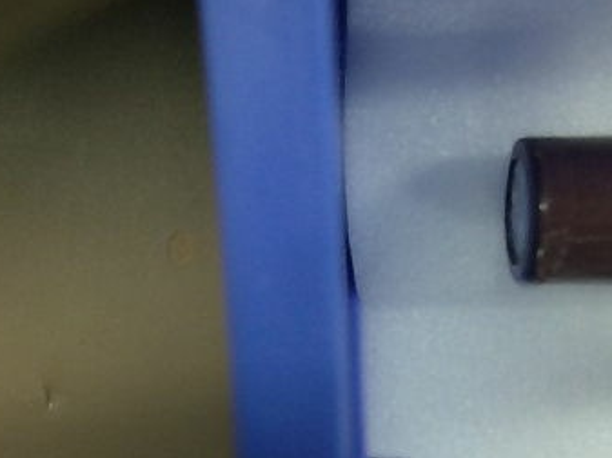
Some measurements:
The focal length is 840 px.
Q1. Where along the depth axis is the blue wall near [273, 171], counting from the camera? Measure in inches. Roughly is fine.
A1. I'd say 3 in.

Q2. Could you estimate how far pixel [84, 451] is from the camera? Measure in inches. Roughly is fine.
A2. That's 9 in.

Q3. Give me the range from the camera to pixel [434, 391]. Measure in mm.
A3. I'd estimate 199 mm.

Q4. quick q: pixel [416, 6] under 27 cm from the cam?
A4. yes

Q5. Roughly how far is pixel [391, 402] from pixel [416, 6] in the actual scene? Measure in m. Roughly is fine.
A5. About 0.09 m apart.

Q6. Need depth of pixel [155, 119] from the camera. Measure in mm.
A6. It's 212 mm away.

